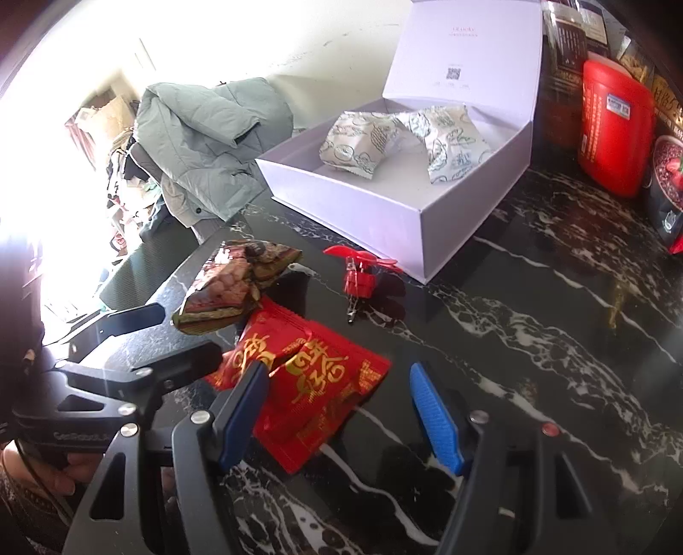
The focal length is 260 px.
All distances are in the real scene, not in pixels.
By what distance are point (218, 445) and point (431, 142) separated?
0.277m

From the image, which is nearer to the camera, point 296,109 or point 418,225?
point 418,225

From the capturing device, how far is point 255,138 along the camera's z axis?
0.684 m

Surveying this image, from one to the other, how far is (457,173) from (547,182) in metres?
0.110

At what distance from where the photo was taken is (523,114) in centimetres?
17.9

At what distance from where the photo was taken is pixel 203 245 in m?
0.299

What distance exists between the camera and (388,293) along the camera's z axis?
0.579 ft

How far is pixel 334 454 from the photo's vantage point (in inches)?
4.90

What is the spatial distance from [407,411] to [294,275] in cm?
13.8

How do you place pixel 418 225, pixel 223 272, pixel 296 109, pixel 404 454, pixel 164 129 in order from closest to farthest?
pixel 404 454, pixel 418 225, pixel 223 272, pixel 164 129, pixel 296 109

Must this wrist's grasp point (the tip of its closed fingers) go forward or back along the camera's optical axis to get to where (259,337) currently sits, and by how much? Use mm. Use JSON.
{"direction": "forward", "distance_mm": 25}

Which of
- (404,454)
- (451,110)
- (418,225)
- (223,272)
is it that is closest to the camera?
(404,454)

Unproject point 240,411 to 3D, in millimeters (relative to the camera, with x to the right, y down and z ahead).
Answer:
(-35, 41, 82)

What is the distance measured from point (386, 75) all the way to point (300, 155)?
418mm

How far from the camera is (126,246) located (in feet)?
6.831

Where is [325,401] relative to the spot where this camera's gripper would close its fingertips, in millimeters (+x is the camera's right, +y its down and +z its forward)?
(-9, 21, 6)

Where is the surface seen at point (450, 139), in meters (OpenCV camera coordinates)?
(0.103, -0.145, 0.197)

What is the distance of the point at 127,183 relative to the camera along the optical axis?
55.13 inches

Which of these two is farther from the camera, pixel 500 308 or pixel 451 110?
pixel 451 110

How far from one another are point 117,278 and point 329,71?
1.024 metres

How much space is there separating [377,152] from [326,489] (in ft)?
0.996

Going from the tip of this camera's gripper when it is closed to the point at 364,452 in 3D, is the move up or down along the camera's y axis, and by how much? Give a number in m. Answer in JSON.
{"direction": "down", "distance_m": 0.046}

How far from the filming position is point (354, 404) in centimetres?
13.8

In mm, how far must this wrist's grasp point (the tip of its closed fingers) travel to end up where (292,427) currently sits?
45

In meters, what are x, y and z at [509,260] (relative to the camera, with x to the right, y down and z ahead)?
(0.124, -0.026, 0.162)

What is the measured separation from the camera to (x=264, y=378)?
0.361ft

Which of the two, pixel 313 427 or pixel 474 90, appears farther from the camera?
pixel 474 90
